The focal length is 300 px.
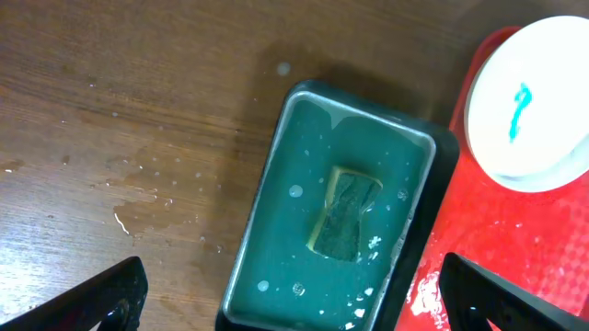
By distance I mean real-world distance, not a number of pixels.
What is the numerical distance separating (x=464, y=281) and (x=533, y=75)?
1.222 feet

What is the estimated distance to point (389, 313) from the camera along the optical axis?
337 mm

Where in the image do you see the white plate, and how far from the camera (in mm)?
(528, 101), 348 mm

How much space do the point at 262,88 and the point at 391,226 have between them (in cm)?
20.9

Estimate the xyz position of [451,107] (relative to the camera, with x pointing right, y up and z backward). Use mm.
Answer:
(180, 69, -344)

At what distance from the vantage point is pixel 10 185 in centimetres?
28.3

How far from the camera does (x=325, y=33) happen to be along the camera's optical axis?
0.313 metres

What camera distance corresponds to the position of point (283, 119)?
0.307 metres

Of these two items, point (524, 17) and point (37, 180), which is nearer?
point (37, 180)

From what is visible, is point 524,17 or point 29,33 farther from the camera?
point 524,17

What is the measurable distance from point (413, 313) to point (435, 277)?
53 mm

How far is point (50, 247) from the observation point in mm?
295

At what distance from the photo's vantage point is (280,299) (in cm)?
33.2

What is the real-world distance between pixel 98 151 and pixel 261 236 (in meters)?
0.184

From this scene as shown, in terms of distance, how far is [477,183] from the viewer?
0.357 m

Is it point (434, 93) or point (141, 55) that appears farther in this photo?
point (434, 93)

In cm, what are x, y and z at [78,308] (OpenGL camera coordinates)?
(-5.0, -3.3, -6.8)

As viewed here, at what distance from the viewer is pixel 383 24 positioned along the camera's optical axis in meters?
0.322
